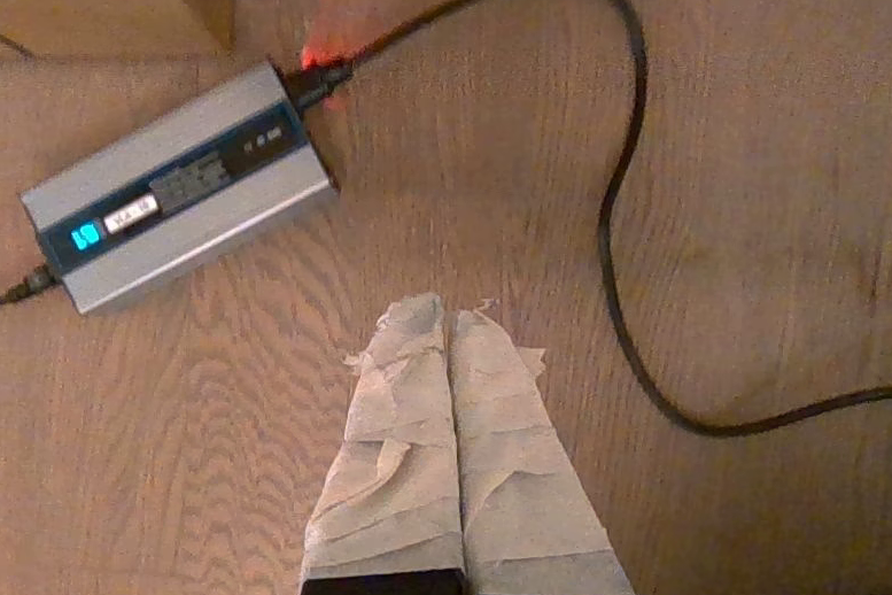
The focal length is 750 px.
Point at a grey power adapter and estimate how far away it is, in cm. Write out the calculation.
Position in the image: (214, 171)
Endpoints: (47, 259), (303, 127)
Apparent span = sqrt((303 - 47)^2 + (259 - 127)^2) = 288 px
True span ≈ 22.0 cm
Distance from the camera = focal length * true span / apparent span = 750 * 22.0 / 288 = 57.3 cm
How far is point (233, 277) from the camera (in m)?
0.621
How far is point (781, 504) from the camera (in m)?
0.607
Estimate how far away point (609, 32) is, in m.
0.583
